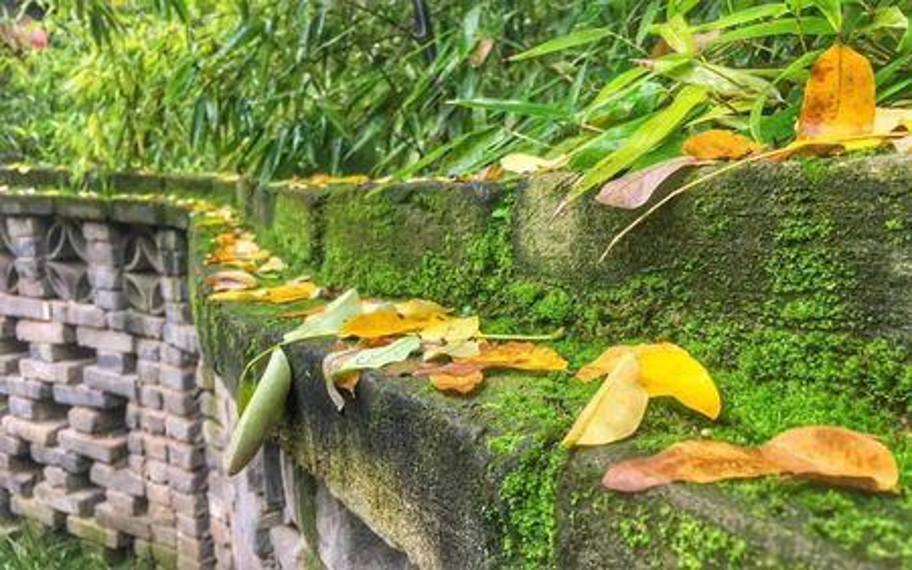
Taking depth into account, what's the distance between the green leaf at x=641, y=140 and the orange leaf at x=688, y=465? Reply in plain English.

Somewhere around 309 mm.

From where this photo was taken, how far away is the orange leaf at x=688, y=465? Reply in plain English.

Roughly 789 mm.

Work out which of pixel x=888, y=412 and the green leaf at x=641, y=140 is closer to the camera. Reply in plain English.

Pixel x=888, y=412 is nearer the lens.

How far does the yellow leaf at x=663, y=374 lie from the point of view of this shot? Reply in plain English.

Roughly 896 mm from the viewpoint.

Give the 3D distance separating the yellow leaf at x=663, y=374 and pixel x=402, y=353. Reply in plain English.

I get 250 mm.

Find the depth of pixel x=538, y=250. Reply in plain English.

Estimated at 1127 mm.

